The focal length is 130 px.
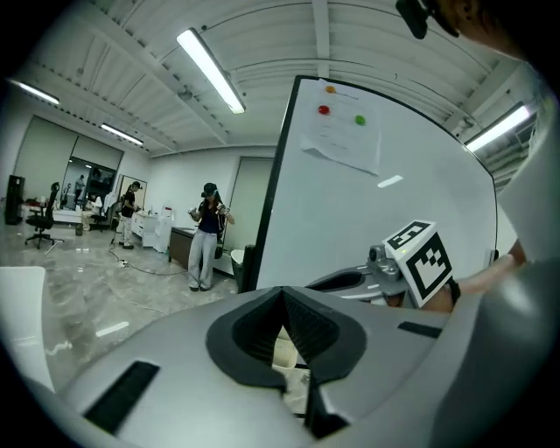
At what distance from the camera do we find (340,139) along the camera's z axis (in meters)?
0.283

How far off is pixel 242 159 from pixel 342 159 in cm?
279.9

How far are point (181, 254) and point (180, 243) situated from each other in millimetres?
216

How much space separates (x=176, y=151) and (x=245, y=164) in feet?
7.664

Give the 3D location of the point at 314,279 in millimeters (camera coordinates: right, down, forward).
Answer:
(77, 127, 276)

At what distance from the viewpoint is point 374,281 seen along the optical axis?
131 millimetres

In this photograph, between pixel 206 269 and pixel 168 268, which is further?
pixel 168 268

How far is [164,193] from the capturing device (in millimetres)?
2973

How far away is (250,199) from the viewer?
2536 mm

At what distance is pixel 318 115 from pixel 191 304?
2.146 m

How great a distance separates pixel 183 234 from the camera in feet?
7.377

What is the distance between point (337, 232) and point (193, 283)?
7.223 ft

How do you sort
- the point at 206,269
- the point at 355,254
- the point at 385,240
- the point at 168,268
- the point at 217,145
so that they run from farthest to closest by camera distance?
1. the point at 217,145
2. the point at 168,268
3. the point at 206,269
4. the point at 355,254
5. the point at 385,240

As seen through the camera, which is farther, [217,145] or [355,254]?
[217,145]

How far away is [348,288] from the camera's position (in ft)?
0.457

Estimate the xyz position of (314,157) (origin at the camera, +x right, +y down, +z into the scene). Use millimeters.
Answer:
(82, -156, 289)

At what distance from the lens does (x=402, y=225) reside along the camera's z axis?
0.256 metres

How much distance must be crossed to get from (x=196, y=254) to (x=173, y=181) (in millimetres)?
2587

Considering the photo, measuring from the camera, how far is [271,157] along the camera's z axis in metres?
2.459

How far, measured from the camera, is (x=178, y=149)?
288.0 cm

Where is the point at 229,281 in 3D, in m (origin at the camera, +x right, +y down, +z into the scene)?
(-0.964, 1.122, 2.323)

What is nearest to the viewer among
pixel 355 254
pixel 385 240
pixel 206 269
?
pixel 385 240

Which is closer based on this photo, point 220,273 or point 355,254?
point 355,254
